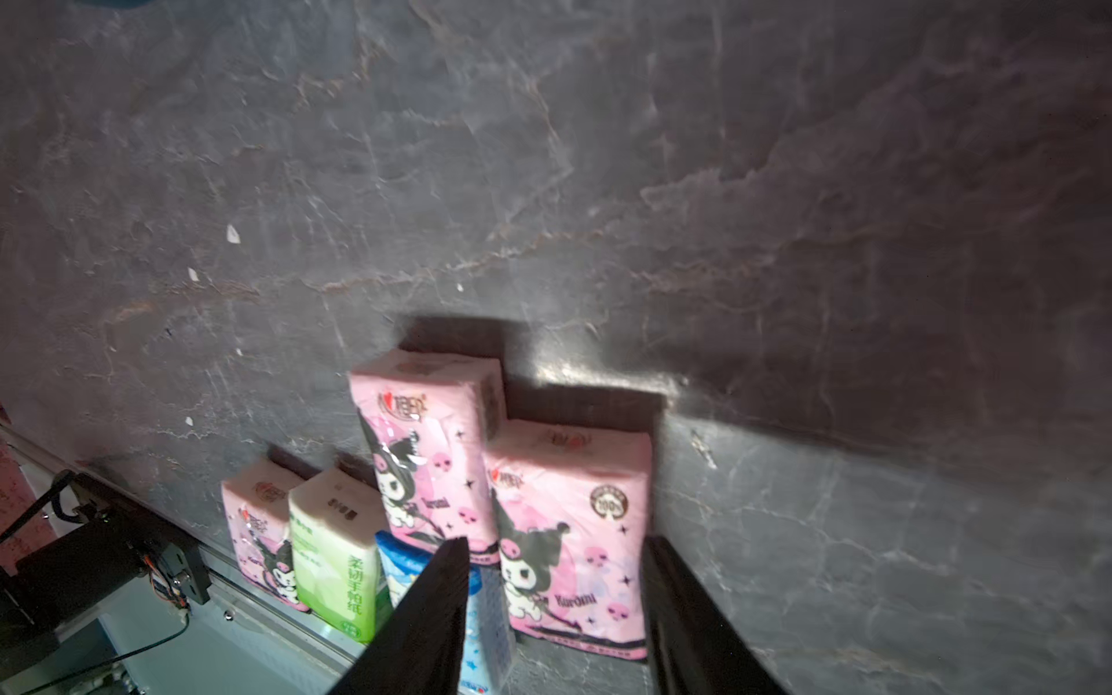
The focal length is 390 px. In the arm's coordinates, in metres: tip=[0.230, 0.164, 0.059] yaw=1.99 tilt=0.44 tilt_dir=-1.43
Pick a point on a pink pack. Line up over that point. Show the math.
Pink pack: at (571, 516)
Going straight down, the gripper lands at: (585, 495)
Offset right in the picture ≈ -0.004 m
Offset up in the picture ≈ -0.008 m
Picture right, in the arm's axes = (cos(yaw), sin(yaw)) = (cos(1.99), sin(1.99)) = (-0.407, 0.913)
Picture up, in the arm's axes = (-sin(yaw), cos(yaw)) = (-0.913, -0.407)
Move = offset right · picture right + offset up · picture up = -0.004 · (-0.407, 0.913) + (-0.008) · (-0.913, -0.407) = (0.009, 0.000) m
New position = tip + move = (0.230, 0.164) + (0.009, 0.000) = (0.239, 0.164) m
Length of the move = √(0.009² + 0.000²) = 0.009 m
Lined up before moving (within 0.02 m)? 0.009 < 0.02, so yes
